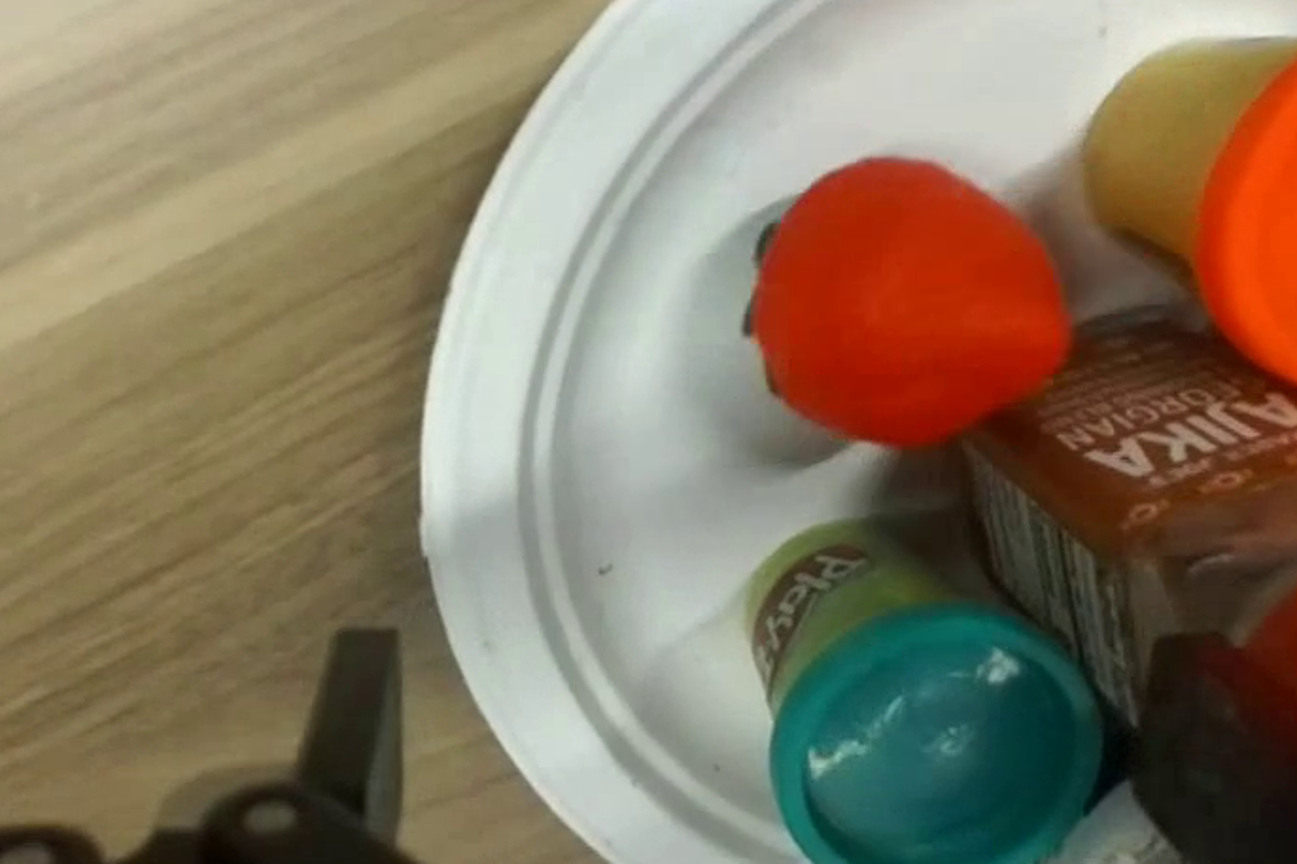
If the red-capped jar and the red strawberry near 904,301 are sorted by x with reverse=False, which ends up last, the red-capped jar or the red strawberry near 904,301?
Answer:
the red-capped jar
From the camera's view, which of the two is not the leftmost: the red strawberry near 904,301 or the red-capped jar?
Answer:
the red-capped jar
